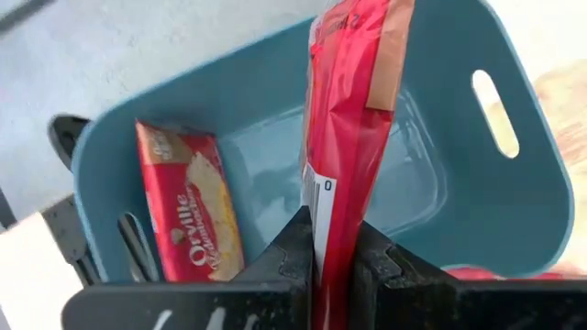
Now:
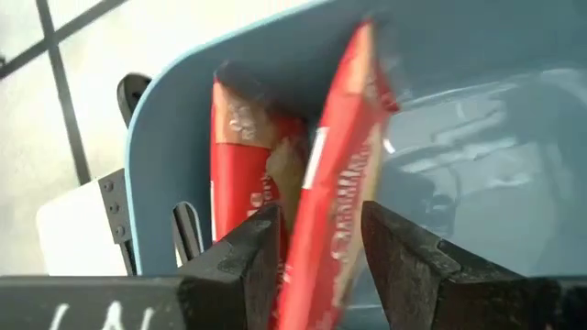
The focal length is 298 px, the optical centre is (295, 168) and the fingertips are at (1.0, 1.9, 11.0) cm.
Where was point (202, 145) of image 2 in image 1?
[134, 168]
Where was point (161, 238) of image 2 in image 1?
[113, 245]
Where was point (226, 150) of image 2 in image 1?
[154, 169]
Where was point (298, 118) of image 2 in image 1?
[208, 134]
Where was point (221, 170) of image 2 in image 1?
[153, 184]
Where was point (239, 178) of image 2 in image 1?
[168, 187]
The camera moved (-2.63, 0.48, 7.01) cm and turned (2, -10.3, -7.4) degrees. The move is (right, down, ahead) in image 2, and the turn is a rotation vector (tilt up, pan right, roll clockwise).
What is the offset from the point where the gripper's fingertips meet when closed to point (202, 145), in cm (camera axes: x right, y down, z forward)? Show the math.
Same point in image 1: (134, 168)
Lens distortion: small, but the point shifts too little to triangulate reliably
Estimated depth ≈ 16.8 cm
Right of the camera = (x - centre x) · depth / focal length = (202 - 295) · 16.8 / 298 = -5.2 cm
Down from the camera = (y - centre y) · depth / focal length = (145 - 168) · 16.8 / 298 = -1.3 cm
Offset = (right, down, depth) - fingertips = (-5.2, -1.3, 16.8) - (1.0, 1.9, 11.0) = (-6.2, -3.2, 5.8) cm
Between the fingers? no
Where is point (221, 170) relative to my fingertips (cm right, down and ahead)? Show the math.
Same point in image 1: (153, 184)
Lens distortion: small
Corrected for the turn = (153, 184) rotated by (-2, 10.3, 7.4) degrees = (212, 179)
Disparity in x = 212 - 221 = -9 px, too small to triangulate
Estimated depth ≈ 13.5 cm
Right of the camera = (x - centre x) · depth / focal length = (221 - 295) · 13.5 / 298 = -3.4 cm
Down from the camera = (y - centre y) · depth / focal length = (170 - 168) · 13.5 / 298 = 0.1 cm
Offset = (right, down, depth) - fingertips = (-3.4, 0.1, 13.5) - (1.0, 1.9, 11.0) = (-4.4, -1.8, 2.5) cm
Between the fingers? no
